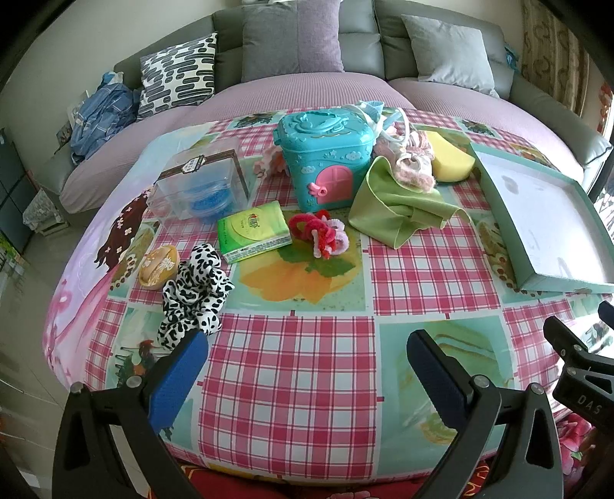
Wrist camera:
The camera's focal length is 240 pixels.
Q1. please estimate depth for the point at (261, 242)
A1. 20.4cm

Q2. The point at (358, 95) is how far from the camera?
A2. 49.2cm

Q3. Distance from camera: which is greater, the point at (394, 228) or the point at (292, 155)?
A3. the point at (394, 228)

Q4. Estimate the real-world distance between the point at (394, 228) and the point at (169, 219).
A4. 23.4cm

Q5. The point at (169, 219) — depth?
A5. 22.6cm

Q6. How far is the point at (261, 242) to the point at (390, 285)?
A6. 11.6cm

